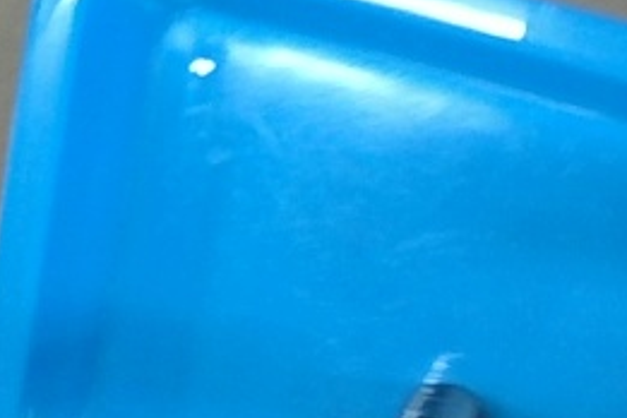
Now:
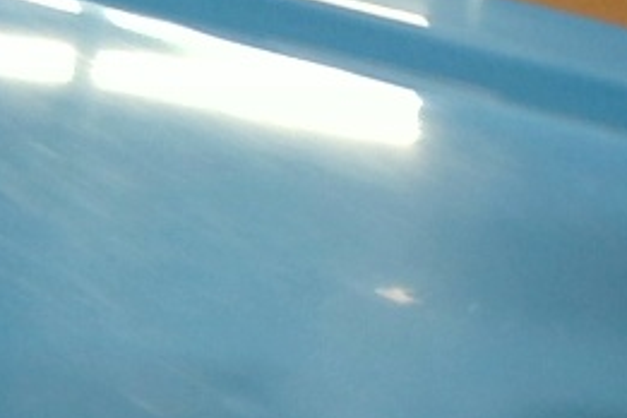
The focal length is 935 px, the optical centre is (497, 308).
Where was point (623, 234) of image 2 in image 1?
out of view
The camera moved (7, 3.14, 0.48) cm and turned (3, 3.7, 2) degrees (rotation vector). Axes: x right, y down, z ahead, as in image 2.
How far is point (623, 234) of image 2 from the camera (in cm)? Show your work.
Match in image 1: out of view, so can't triangulate
Depth by eye ≈ 27.3 cm
